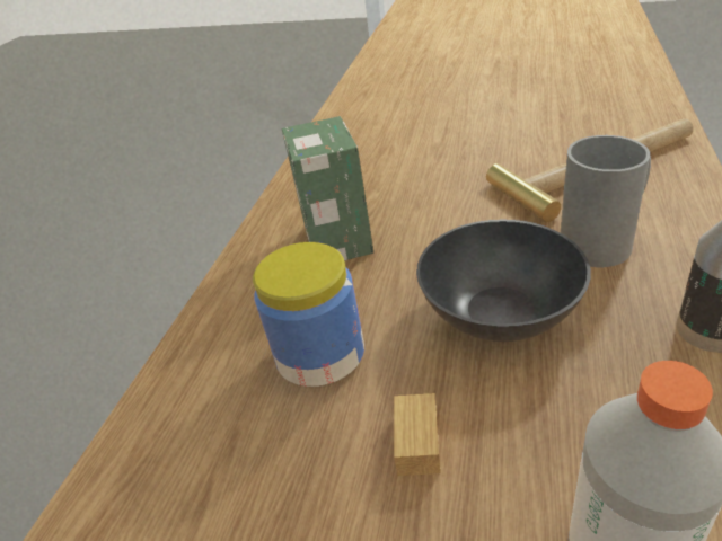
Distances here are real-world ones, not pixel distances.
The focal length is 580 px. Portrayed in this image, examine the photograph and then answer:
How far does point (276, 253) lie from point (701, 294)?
0.35 meters

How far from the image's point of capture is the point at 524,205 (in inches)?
26.26

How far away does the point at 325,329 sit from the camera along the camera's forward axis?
46.3cm

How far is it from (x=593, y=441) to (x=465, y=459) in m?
0.15

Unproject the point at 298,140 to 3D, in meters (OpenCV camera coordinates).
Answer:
(-0.064, -0.133, 0.598)

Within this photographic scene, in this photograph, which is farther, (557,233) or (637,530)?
(557,233)

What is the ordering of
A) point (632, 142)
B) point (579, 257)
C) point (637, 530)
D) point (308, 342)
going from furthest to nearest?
point (632, 142) > point (579, 257) > point (308, 342) > point (637, 530)

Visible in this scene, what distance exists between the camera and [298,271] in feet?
1.53

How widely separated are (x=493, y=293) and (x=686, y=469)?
1.022 feet

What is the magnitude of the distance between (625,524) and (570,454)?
13.9 cm

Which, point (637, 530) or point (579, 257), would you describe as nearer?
point (637, 530)

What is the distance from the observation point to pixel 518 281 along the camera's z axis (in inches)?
22.34

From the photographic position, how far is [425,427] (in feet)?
1.40

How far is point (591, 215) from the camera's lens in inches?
21.42

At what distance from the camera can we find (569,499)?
0.39 meters

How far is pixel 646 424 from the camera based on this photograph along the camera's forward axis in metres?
0.27

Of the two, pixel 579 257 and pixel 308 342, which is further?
pixel 579 257

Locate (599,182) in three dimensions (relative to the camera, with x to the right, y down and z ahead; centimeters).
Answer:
(21.9, -8.1, 52.0)

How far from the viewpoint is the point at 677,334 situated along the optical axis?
1.616 feet

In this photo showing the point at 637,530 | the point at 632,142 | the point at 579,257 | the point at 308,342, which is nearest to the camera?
the point at 637,530

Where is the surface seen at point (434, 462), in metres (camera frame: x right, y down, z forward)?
(0.053, 0.138, 0.414)

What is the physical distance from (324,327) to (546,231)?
0.788ft

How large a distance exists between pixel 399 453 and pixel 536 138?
55.9cm
